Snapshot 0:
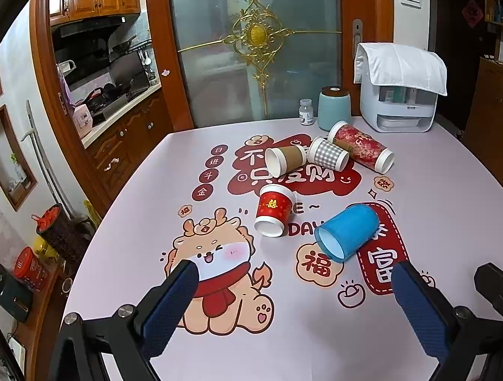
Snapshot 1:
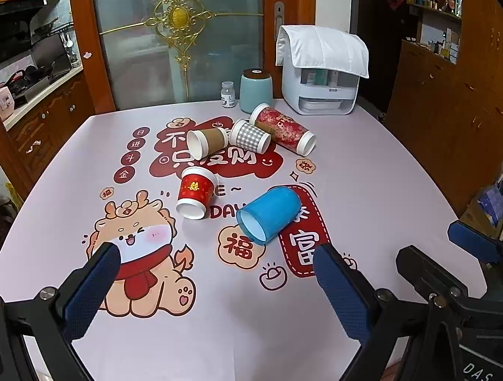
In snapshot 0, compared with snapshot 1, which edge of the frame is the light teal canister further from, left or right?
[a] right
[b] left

[b] left

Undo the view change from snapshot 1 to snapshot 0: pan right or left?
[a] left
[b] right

[b] right

